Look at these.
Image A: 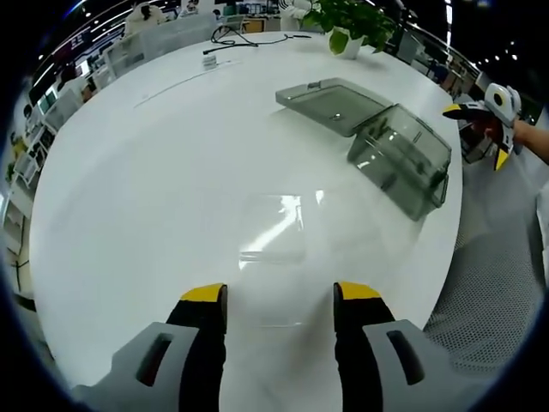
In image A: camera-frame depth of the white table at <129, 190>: 16 cm.
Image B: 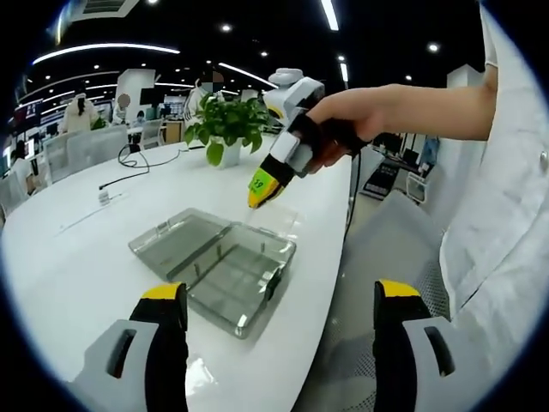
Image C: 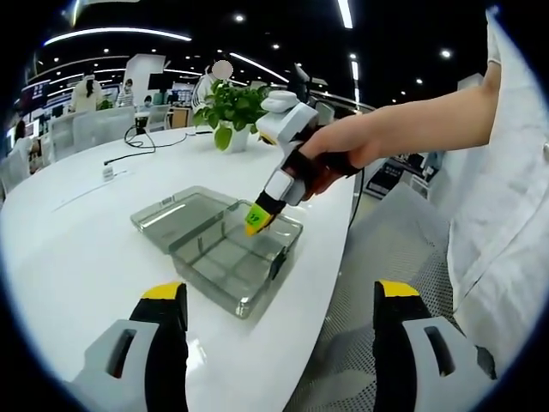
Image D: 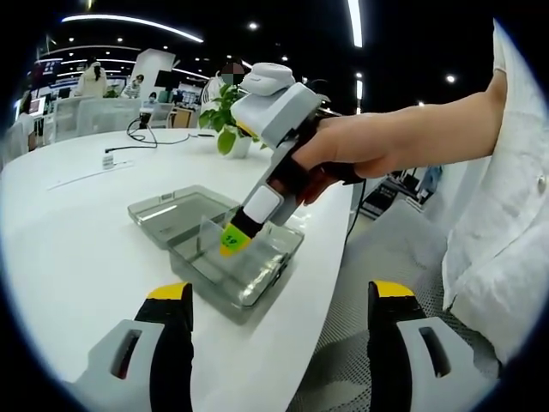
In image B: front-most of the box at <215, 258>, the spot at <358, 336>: The spot at <358, 336>.
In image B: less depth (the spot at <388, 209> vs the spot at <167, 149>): The spot at <388, 209>.
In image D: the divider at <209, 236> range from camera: 21 cm.
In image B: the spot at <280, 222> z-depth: 42 cm.
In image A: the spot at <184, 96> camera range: 26 cm.
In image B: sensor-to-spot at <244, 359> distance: 15 cm.
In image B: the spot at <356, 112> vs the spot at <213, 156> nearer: The spot at <356, 112>.
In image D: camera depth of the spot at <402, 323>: 6 cm.
